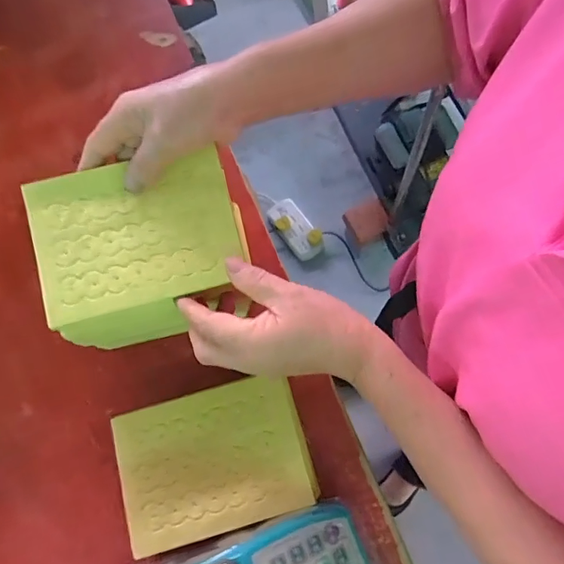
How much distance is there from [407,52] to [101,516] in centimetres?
48.1

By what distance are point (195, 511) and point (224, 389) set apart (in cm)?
10.4

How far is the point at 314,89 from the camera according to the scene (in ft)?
1.20

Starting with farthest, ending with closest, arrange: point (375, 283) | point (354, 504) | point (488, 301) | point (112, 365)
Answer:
point (375, 283)
point (112, 365)
point (354, 504)
point (488, 301)

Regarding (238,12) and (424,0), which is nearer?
(424,0)

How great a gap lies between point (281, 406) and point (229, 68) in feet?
0.93

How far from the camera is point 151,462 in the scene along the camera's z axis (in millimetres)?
393

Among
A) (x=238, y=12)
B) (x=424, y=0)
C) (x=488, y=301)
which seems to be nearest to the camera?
(x=488, y=301)

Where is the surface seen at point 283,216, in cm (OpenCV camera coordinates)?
(0.4, -21.0, 141.3)

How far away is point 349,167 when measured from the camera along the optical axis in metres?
1.48

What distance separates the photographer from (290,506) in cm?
37.8

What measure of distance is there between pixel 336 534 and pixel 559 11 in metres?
0.38

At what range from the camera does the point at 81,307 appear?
1.139 feet

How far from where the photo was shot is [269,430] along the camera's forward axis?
0.39m

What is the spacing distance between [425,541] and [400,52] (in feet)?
4.40

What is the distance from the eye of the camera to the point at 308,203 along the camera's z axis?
139.9 centimetres

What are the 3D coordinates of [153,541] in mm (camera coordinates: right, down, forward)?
(-108, 218, 372)

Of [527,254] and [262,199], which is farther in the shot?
[262,199]

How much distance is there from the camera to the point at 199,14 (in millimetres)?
1428

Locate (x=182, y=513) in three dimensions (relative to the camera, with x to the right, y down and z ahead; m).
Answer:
(-0.085, 0.197, 0.380)

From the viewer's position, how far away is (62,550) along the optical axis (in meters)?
0.40

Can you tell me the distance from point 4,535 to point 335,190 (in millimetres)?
1243

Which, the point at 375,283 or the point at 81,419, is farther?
the point at 375,283
